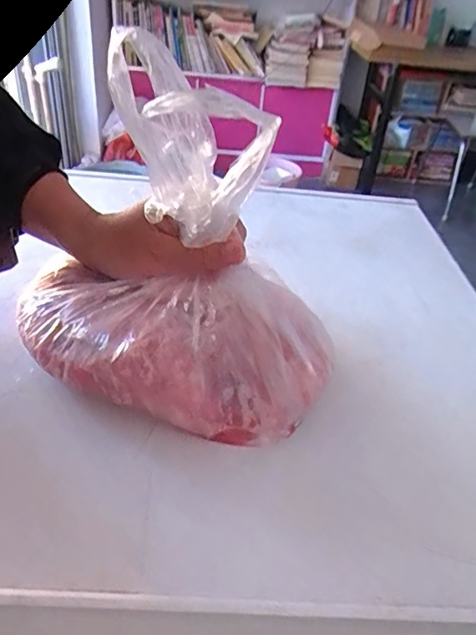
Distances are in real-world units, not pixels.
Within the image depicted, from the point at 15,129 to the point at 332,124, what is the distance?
1.96 metres

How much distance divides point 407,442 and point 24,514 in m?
0.23

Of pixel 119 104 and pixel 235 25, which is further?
pixel 235 25

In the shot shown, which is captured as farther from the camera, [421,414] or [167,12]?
[167,12]

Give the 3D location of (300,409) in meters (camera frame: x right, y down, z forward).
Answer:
(0.038, 0.056, 0.307)

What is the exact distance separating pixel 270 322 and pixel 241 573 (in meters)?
0.13

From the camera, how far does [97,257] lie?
13.38 inches

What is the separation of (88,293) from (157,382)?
8.9 centimetres

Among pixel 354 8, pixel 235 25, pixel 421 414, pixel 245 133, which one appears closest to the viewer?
pixel 245 133

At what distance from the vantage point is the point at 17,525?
259 mm

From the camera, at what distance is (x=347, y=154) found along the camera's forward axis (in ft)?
6.98

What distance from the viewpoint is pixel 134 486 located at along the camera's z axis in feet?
0.93

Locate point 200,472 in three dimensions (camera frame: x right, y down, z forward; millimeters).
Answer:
(-22, 90, 295)

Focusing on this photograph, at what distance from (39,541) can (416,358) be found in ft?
0.96

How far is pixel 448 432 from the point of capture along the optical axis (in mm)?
330

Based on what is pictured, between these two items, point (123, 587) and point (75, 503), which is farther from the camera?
point (75, 503)

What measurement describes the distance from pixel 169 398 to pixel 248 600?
110mm

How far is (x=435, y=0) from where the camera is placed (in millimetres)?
1487

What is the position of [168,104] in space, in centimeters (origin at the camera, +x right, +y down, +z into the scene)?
(-3.2, -9.7, 23.1)

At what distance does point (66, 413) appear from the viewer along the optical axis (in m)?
0.32

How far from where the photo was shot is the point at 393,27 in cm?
152.9

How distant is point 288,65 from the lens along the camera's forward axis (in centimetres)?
189.7

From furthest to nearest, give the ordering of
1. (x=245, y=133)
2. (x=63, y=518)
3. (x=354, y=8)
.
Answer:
(x=354, y=8)
(x=63, y=518)
(x=245, y=133)
